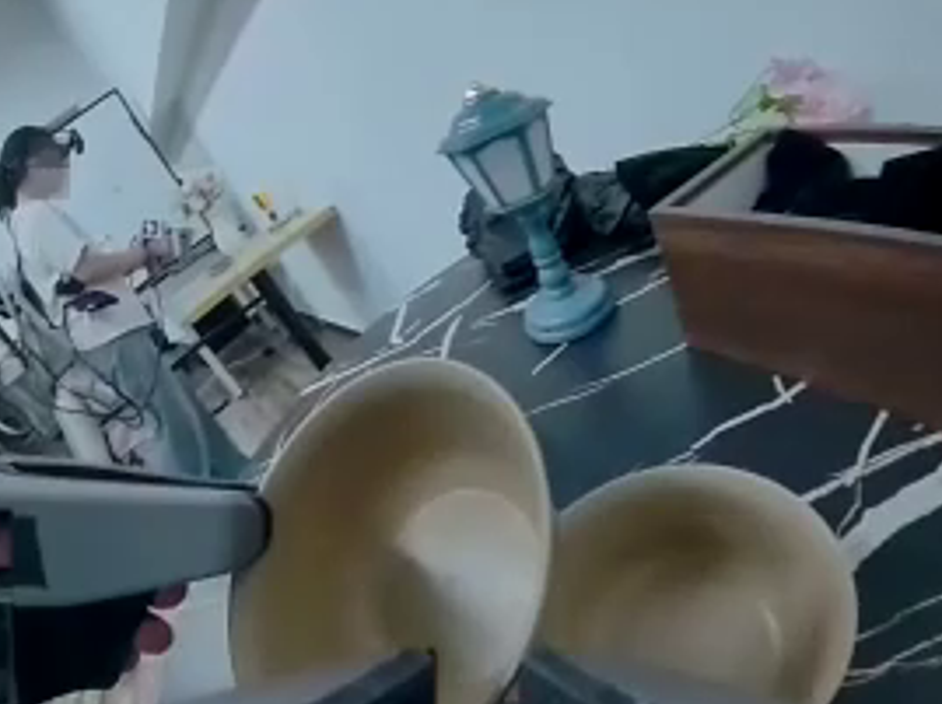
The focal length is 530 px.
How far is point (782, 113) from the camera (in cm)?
36.4
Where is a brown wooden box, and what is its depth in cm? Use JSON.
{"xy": [940, 330], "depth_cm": 17.1}
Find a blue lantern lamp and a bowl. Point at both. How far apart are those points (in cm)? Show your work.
Blue lantern lamp: pixel (495, 145), depth ≈ 31.6 cm
Bowl: pixel (705, 572), depth ≈ 19.2 cm
Gap in the image plane ≈ 24.1 cm
Depth gap = 31.6 - 19.2 = 12.4 cm
Straight-line distance = sqrt(gap in the image plane^2 + depth gap^2) = sqrt(24.1^2 + 12.4^2) = 27.1 cm
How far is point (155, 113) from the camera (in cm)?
208.0
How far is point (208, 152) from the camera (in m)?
2.29
